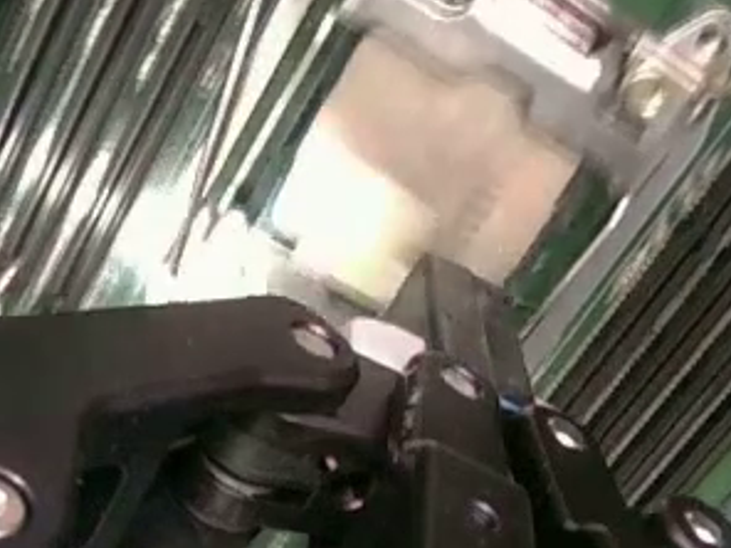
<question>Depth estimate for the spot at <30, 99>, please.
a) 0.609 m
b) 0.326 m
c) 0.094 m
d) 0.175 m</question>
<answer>d)</answer>
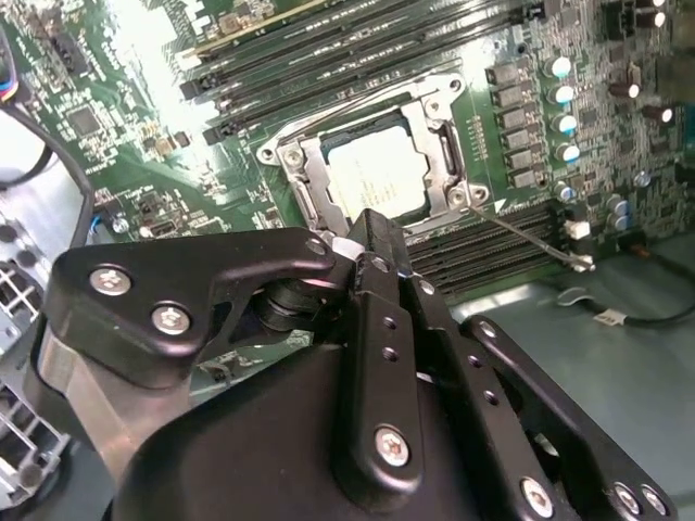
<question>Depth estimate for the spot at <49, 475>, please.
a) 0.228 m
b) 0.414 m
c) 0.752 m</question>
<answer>a)</answer>
